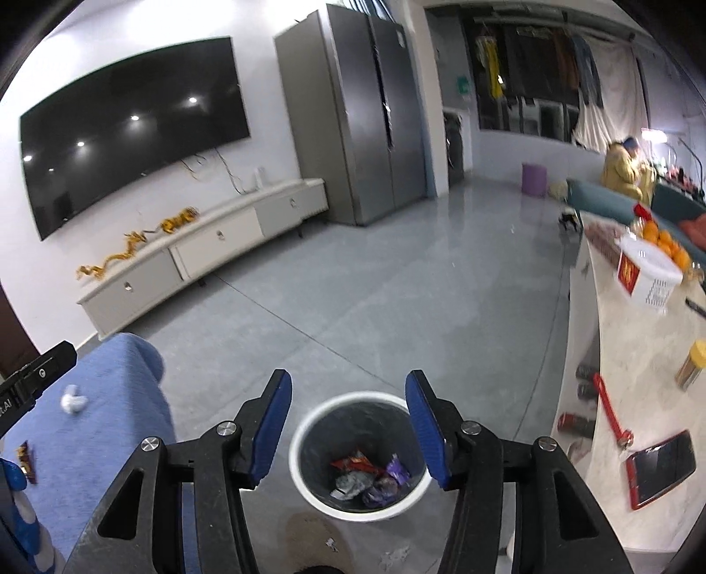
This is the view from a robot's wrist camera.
Comparing point 159,122 with the white-rimmed trash bin near 304,430, the nearer to the camera is the white-rimmed trash bin near 304,430.
The distance separating point 187,111 and the white-rimmed trash bin near 304,430 is roughly 185.7 cm.
Of point 422,529 and point 267,288, the one farther from the camera is point 267,288.
In the real scene, point 298,200 and point 159,122 are separated by 114.7 cm, point to point.
Point 187,111 sits deeper in the scene than point 389,466, by 63.7 cm.
From where the picture was taken, point 298,200 is about 179.5 cm away.
